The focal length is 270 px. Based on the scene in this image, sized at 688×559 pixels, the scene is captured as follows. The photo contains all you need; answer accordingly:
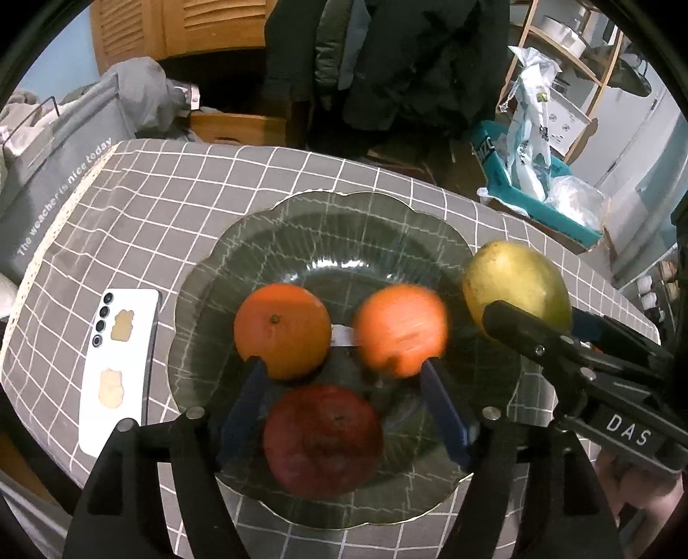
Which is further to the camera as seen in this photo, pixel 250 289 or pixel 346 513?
pixel 250 289

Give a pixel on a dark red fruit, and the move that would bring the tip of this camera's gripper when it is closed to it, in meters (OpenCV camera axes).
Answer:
(321,438), offset (-0.010, 0.038, -0.016)

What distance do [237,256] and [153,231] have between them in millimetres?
113

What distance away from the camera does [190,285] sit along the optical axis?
0.632 feet

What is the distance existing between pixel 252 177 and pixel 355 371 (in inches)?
8.73

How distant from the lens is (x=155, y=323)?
18.6 centimetres

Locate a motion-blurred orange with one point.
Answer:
[400,328]

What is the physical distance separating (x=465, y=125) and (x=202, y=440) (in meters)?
0.617

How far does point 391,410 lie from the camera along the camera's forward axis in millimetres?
184

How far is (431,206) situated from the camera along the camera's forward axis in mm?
263

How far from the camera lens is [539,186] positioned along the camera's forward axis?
0.414 m

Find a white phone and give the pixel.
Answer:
[118, 370]

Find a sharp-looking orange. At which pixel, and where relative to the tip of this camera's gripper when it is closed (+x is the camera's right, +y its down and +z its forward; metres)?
[281, 333], offset (-0.036, -0.009, 0.022)

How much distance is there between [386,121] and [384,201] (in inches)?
11.85

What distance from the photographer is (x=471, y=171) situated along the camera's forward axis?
0.467 metres

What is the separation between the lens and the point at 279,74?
372mm

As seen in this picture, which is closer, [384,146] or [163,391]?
[163,391]

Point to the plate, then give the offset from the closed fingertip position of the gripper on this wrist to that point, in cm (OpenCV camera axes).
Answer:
(206,326), offset (-10.7, -0.6, 5.7)

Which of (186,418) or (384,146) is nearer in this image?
(186,418)

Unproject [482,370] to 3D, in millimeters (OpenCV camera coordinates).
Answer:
(115, 65, 188)

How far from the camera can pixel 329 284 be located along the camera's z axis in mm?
227

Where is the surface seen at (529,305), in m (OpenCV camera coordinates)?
(0.092, 0.007, 0.106)

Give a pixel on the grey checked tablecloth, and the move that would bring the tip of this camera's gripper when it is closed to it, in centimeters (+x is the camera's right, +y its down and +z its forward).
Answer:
(171, 194), offset (-19.5, -14.4, 11.0)
